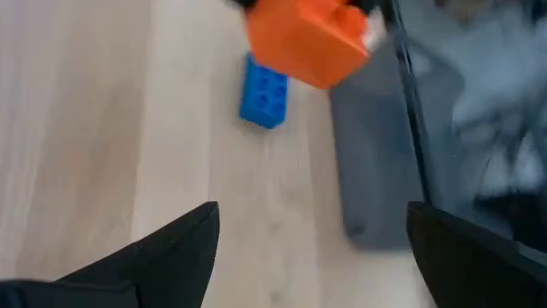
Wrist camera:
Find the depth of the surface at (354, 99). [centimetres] 29.3 cm
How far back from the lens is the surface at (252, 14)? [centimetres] 8.9 cm
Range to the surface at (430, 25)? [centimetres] 280.9 cm
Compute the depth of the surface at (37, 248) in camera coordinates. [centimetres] 15.6 cm
